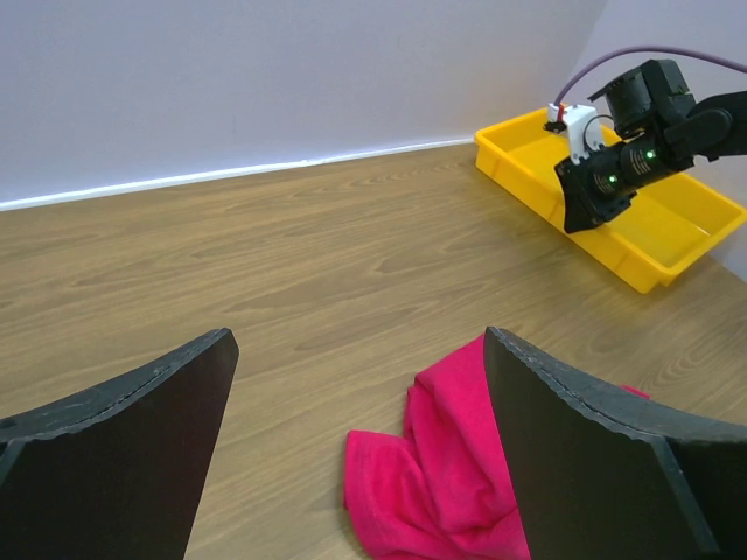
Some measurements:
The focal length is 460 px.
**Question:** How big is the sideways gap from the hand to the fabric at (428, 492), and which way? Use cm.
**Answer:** Right: 4.6 cm.

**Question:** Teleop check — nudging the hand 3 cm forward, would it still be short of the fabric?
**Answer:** No.

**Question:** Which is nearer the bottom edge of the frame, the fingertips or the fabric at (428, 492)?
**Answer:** The fabric at (428, 492).

